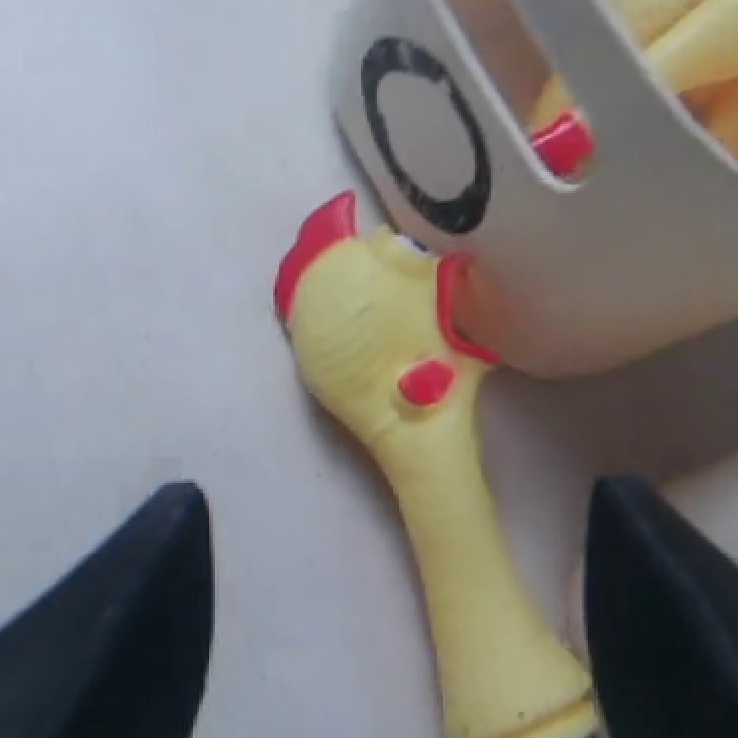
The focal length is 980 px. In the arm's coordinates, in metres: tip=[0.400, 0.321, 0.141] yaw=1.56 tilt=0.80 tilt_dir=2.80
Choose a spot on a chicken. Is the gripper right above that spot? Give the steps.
Chicken: pixel (362, 304)
Spot straight below the gripper: (194, 623)
Offset right in the image ≈ 0.034 m
Offset up in the image ≈ 0.083 m
Image right, in the arm's axes = (cos(yaw), sin(yaw)) = (cos(1.56), sin(1.56)) = (0.011, 1.000)
Image up, in the arm's axes = (-sin(yaw), cos(yaw)) = (-1.000, 0.011)
Move = offset right × image right + offset up × image up = 0.034 × (0.011, 1.000) + 0.083 × (-1.000, 0.011) = (-0.083, 0.035) m
Target = tip + move = (0.400, 0.321) + (-0.083, 0.035) = (0.317, 0.356) m
Length of the move = √((-0.083)² + 0.035²) = 0.090 m
Lined up (within 0.02 m)? 0.090 ≥ 0.02, so no
